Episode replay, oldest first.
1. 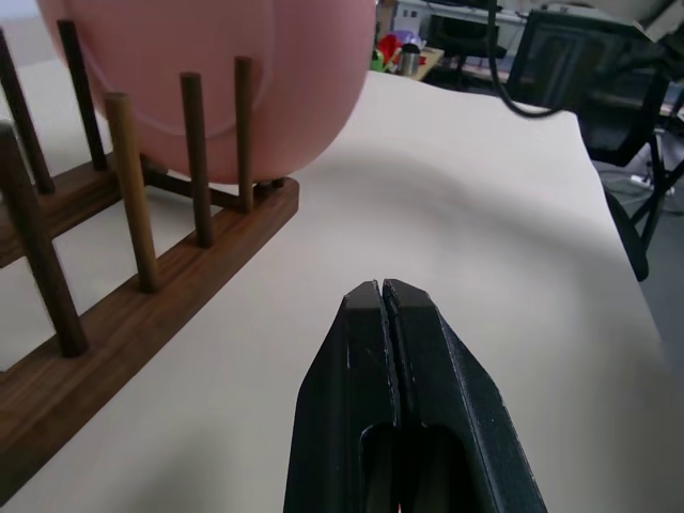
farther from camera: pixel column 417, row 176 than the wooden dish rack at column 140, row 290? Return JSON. {"estimate": true}
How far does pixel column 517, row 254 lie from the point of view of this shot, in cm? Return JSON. {"estimate_cm": 26.3}
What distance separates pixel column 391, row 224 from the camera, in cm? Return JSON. {"estimate_cm": 27.1}
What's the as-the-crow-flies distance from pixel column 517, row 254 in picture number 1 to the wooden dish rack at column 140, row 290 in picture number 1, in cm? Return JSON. {"estimate_cm": 21.2}
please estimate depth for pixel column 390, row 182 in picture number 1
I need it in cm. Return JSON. {"estimate_cm": 32.3}
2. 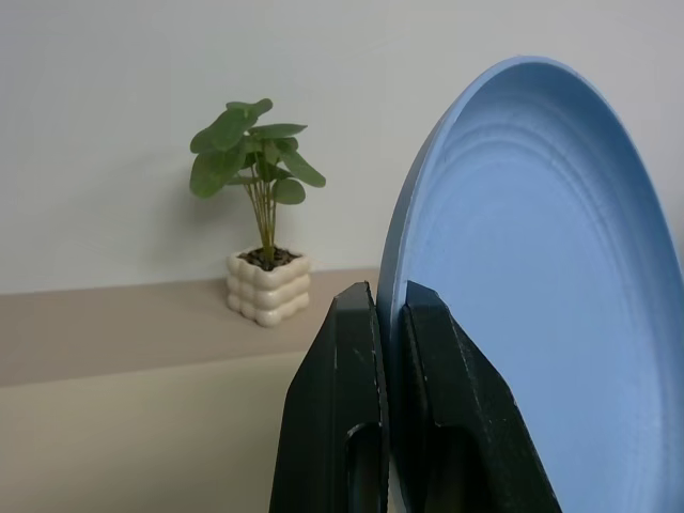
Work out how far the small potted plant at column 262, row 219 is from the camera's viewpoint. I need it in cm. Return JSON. {"estimate_cm": 54.0}
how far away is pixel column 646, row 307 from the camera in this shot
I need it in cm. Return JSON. {"estimate_cm": 20.6}
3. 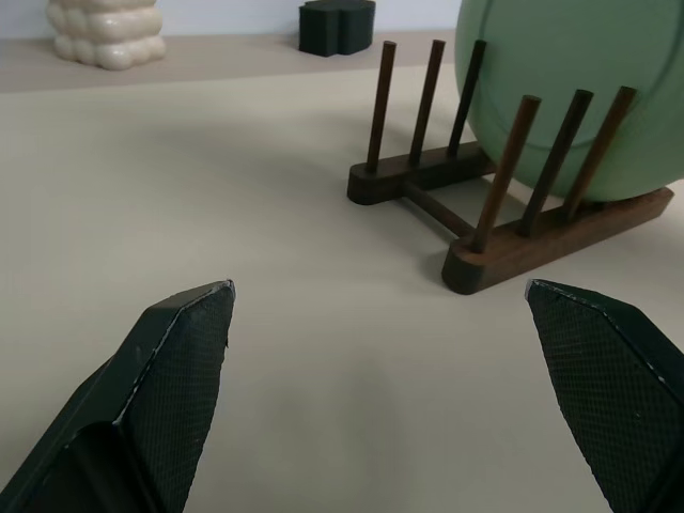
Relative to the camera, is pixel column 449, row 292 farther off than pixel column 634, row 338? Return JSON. {"estimate": true}
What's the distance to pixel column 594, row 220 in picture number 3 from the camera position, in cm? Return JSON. {"estimate_cm": 24.9}
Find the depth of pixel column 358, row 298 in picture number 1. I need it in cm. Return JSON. {"estimate_cm": 8.3}
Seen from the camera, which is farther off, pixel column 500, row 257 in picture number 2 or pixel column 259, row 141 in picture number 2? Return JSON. {"estimate": "pixel column 259, row 141 in picture number 2"}
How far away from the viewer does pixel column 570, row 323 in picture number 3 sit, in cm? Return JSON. {"estimate_cm": 8.5}
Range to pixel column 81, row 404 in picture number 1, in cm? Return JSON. {"estimate_cm": 13.8}
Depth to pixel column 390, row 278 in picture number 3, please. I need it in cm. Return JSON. {"estimate_cm": 21.0}
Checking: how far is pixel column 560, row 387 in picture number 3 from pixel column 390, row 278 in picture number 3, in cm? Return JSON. {"estimate_cm": 12.4}
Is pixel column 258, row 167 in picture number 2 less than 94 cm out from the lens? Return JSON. {"estimate": true}
